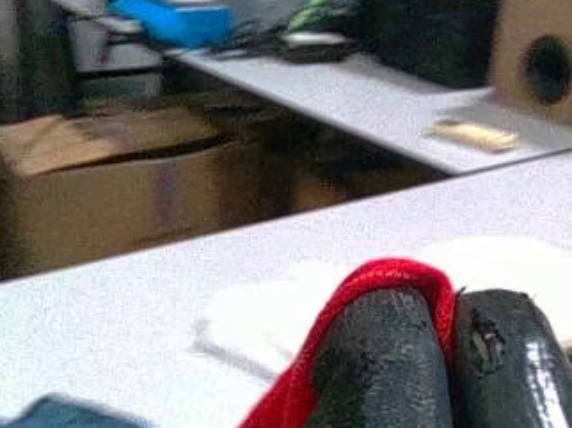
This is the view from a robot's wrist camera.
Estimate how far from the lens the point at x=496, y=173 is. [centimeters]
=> The scene depth at the point at x=496, y=173 is 90.7 cm.
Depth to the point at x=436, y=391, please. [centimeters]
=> From where the picture was taken, the point at x=436, y=391 is about 6.6 cm away.
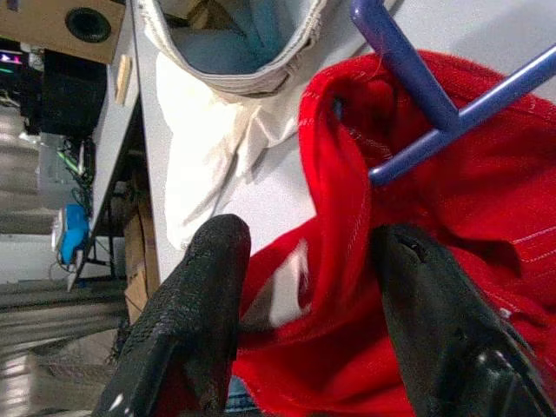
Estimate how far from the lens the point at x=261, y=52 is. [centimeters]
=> The scene depth at the point at x=261, y=52 is 29.5 cm.
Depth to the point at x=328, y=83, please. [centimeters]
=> From where the picture was taken, the point at x=328, y=83 is about 8.7 cm away.
